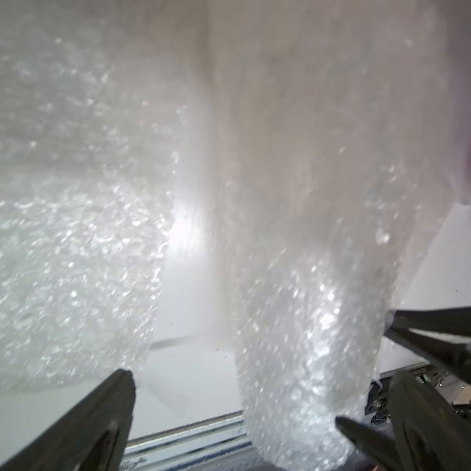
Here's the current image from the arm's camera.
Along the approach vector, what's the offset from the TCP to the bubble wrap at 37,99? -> 5.9 centimeters
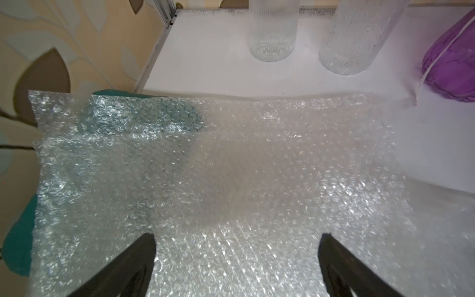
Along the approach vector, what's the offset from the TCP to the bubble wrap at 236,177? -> 12.4 centimeters
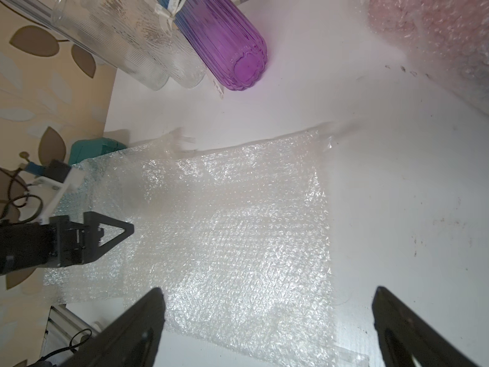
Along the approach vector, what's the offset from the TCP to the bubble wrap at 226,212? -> 23.3 centimeters
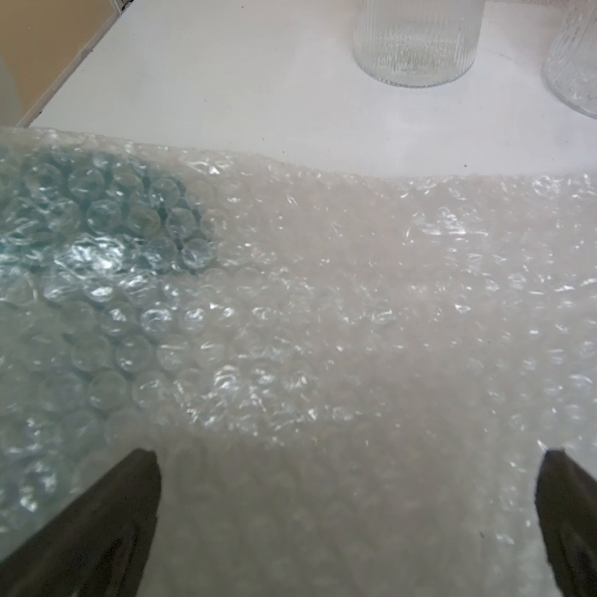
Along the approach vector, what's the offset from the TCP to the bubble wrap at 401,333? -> 6.7 centimeters
